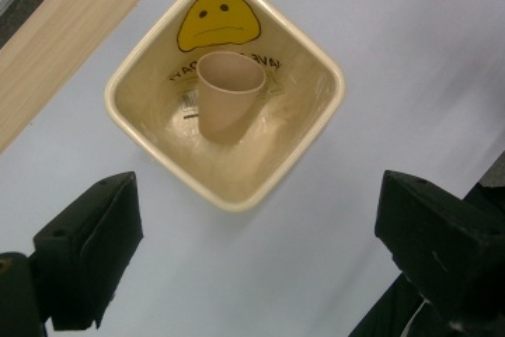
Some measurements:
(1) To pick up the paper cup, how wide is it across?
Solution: Around 63mm.
